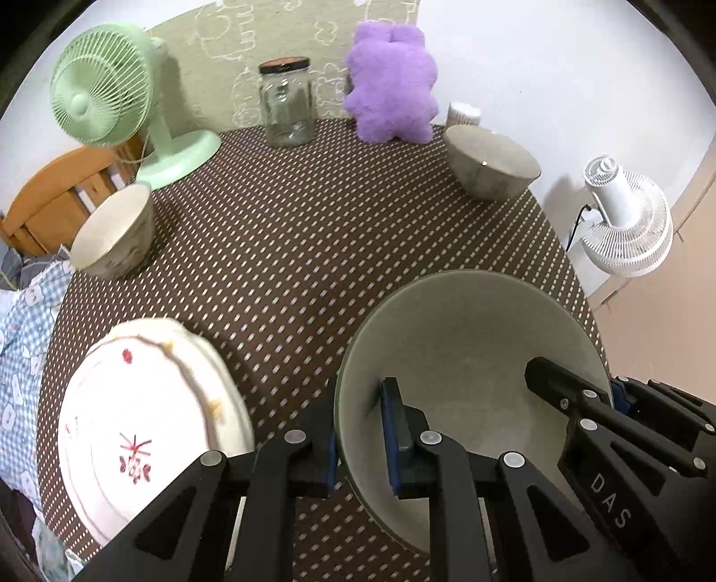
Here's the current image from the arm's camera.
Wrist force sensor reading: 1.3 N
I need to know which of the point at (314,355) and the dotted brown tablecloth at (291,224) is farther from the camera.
Looking at the point at (314,355) and the dotted brown tablecloth at (291,224), the one further back is the dotted brown tablecloth at (291,224).

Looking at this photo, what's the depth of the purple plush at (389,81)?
From the viewpoint of this photo, the purple plush at (389,81) is 0.279 m away.

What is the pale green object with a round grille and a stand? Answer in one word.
Fan

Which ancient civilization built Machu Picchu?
The Inca

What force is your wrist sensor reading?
1.3 N

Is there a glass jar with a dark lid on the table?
Yes, there is.

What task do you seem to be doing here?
Handling a bowl or dish

